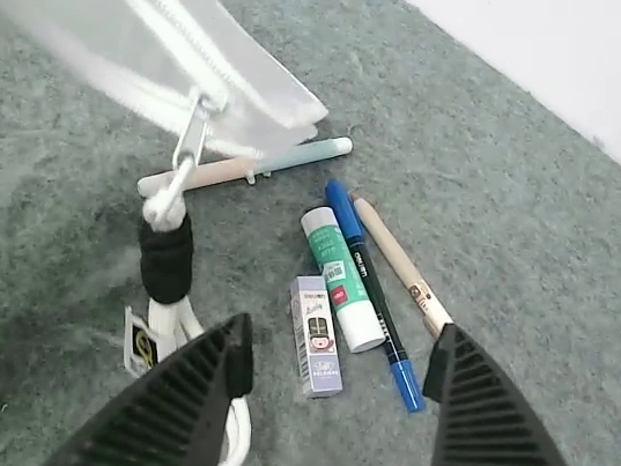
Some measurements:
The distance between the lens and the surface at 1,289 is 24.6 cm.
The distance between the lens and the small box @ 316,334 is 25.7 cm.
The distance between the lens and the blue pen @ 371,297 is 28.3 cm.
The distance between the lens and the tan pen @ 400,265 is 30.4 cm.
